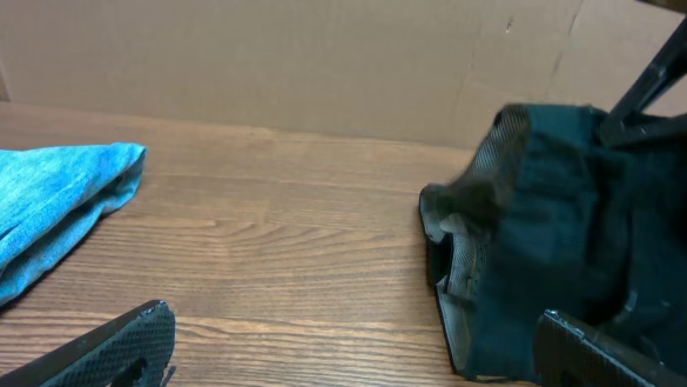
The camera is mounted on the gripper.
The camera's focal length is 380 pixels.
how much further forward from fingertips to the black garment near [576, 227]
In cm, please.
About 12.7 cm, forward only.
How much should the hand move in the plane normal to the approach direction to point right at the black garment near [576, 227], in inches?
In the gripper's frame, pointing the fingers straight at the black garment near [576, 227] calls for a shift of 5.3 in to the right and 2.0 in down.
